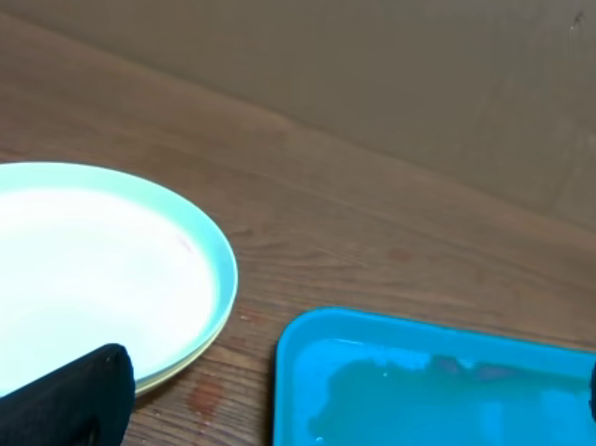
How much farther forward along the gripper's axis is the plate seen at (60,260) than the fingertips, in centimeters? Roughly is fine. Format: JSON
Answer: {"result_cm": 17}
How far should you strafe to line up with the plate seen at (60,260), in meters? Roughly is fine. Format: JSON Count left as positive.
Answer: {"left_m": 0.19}
